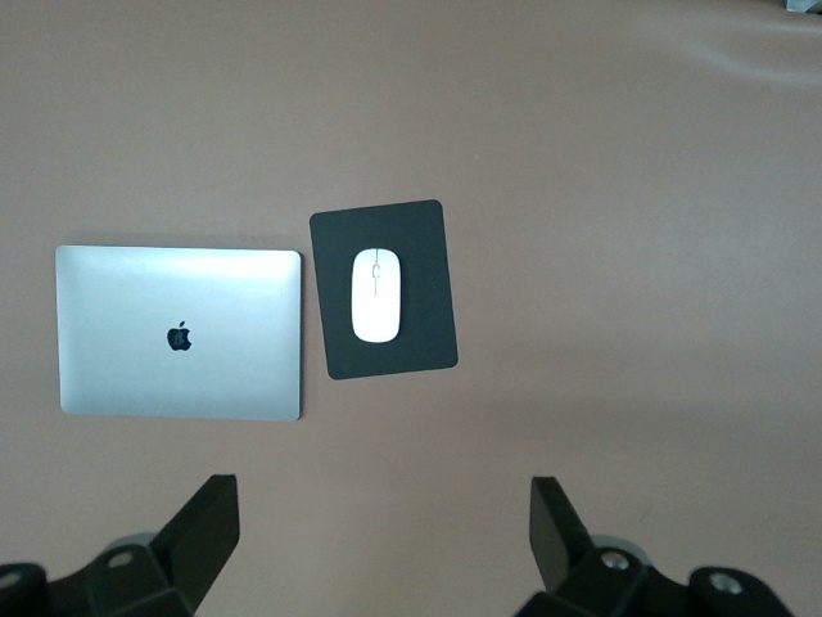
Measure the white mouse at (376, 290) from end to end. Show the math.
Actual size ~ 11.5 cm
Endpoints: (376, 248), (376, 342)
Size in pixels = 342 - 248 = 94 px
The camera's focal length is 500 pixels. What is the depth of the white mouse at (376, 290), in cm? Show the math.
Distance from the camera = focal length * actual size / size in pixels = 500 * 11.5 / 94 = 61.2 cm
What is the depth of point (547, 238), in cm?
61.5
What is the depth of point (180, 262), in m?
0.609
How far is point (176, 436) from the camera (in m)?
0.635
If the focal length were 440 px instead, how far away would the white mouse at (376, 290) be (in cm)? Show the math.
Distance from the camera = focal length * actual size / size in pixels = 440 * 11.5 / 94 = 53.8 cm
